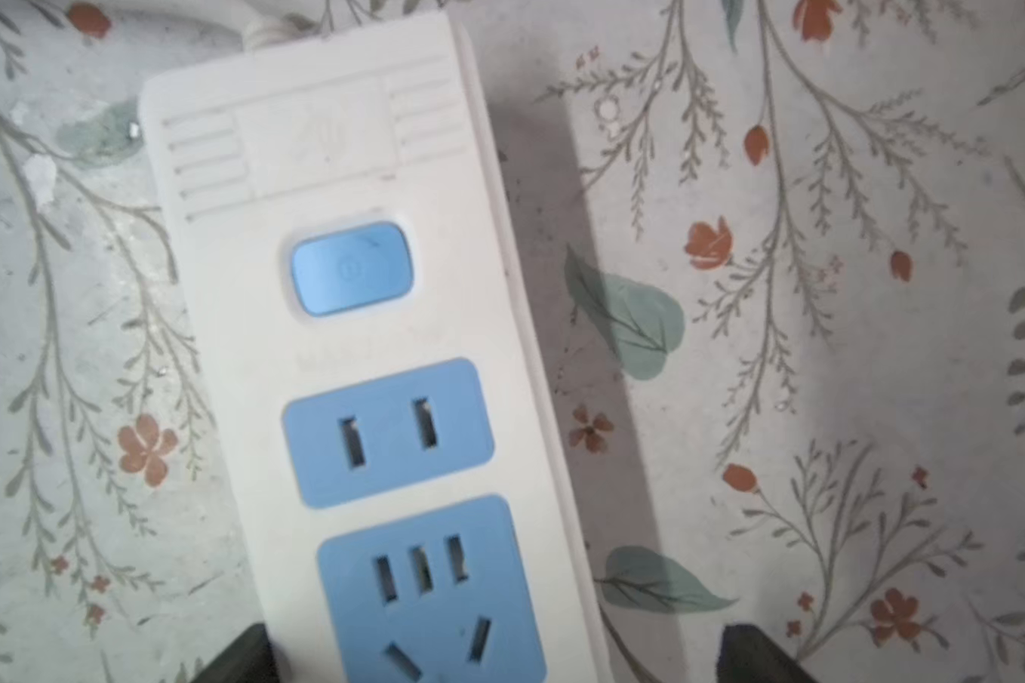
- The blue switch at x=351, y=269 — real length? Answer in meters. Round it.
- 0.02 metres.
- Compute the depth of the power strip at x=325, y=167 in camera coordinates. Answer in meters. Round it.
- 0.08 metres.
